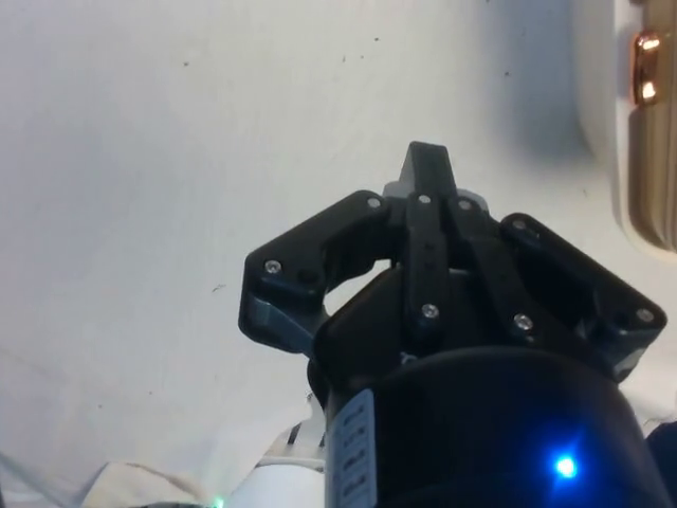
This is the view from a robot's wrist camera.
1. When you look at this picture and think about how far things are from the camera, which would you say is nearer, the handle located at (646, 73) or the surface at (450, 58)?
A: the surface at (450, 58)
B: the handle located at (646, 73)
B
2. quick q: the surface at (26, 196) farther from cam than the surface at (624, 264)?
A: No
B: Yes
A
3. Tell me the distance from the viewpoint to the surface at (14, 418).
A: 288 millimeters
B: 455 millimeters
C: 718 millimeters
C
